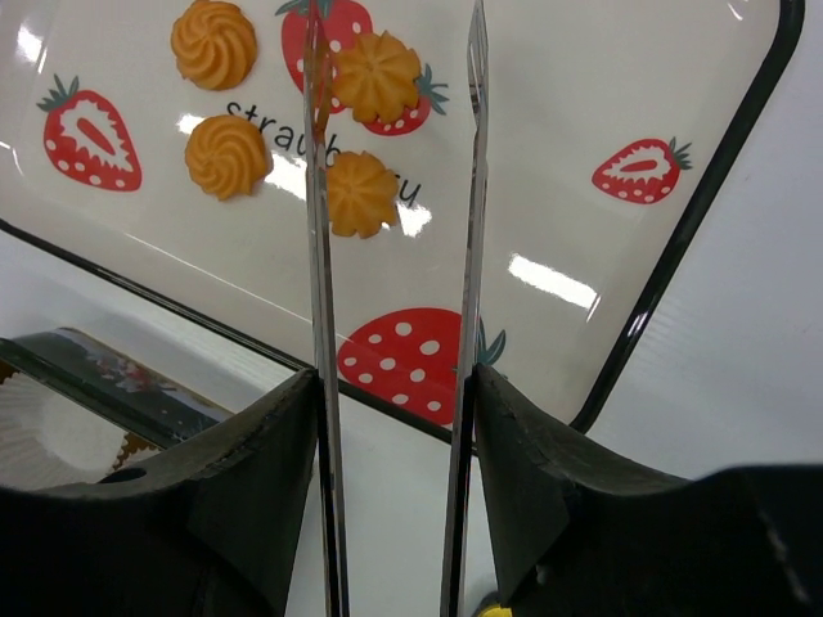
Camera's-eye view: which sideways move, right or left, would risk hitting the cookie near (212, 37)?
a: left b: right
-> a
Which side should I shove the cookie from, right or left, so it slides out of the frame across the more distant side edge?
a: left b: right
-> a
